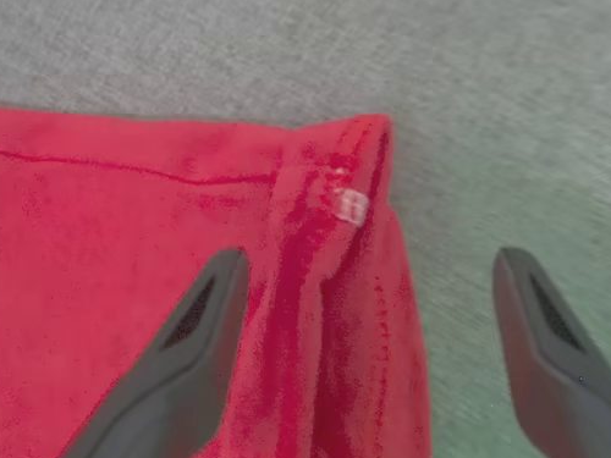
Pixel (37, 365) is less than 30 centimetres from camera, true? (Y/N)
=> Y
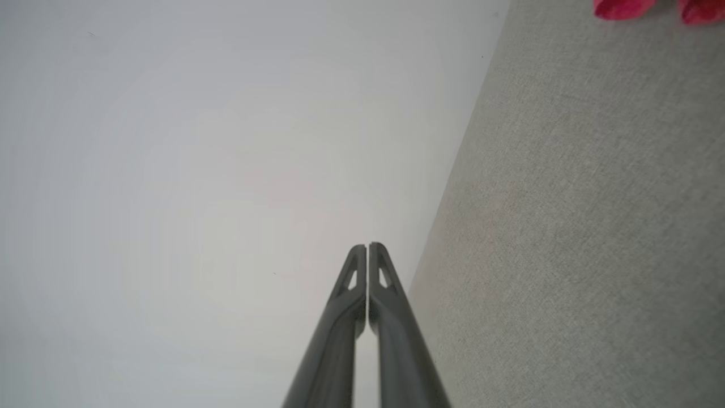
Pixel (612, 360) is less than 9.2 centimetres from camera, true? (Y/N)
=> N
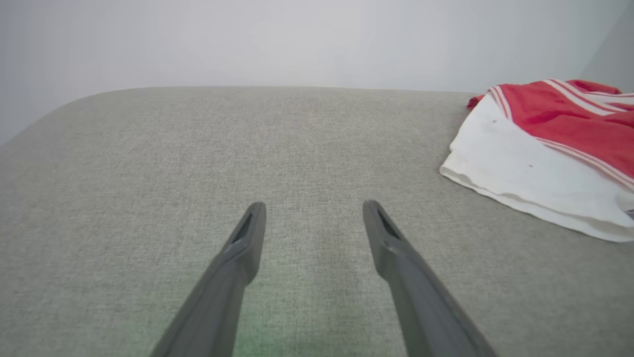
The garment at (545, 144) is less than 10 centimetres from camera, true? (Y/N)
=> N
